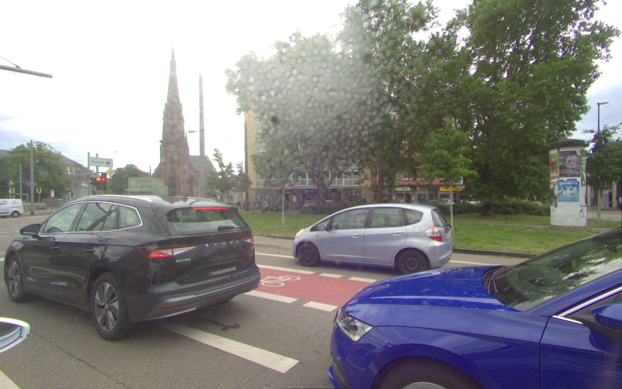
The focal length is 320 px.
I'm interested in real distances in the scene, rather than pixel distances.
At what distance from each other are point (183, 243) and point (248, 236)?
3.42 feet

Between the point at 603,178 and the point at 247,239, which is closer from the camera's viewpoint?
the point at 247,239

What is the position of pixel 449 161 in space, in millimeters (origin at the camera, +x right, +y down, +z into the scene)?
(5938, -1611, 13643)

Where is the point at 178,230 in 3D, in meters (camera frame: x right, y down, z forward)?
(-1.41, 0.31, 3.37)

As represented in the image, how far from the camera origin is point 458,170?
1279 centimetres

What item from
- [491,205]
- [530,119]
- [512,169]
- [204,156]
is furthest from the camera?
[491,205]

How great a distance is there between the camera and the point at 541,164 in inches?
998

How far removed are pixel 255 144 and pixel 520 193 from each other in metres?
37.9

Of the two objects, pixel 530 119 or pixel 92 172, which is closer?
pixel 530 119

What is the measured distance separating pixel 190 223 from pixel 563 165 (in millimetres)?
17495

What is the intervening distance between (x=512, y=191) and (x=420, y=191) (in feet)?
90.2

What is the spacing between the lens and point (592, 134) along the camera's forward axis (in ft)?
65.1

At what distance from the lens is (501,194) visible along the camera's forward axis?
24.1 meters

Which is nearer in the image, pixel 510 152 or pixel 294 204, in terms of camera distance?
pixel 510 152

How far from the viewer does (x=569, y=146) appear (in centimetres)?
1470

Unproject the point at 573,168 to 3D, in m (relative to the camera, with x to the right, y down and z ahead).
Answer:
(12.15, -1.42, 14.76)

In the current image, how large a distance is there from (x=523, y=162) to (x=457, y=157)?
1317cm

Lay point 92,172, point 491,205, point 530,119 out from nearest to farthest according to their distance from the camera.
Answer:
point 530,119 → point 491,205 → point 92,172

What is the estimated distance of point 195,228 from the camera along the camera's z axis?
3672mm

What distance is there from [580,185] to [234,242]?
17145 millimetres

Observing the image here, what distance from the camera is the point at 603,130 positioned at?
1949cm

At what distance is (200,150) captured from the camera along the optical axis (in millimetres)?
22851

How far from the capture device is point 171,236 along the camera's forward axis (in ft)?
11.1
